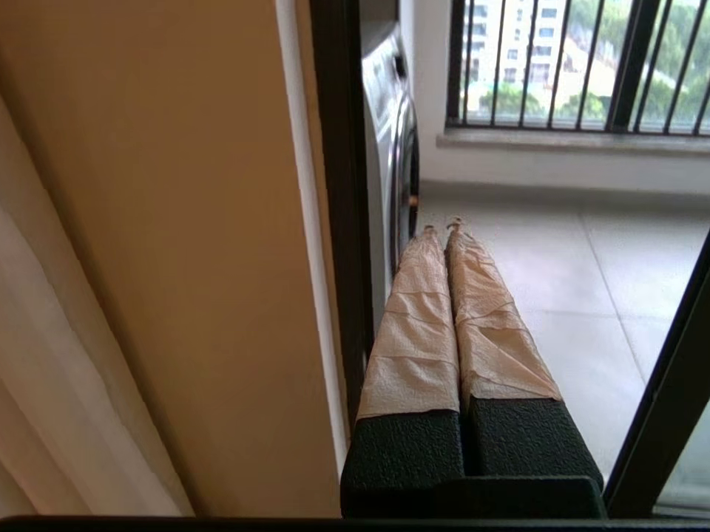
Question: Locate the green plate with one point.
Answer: no green plate in view

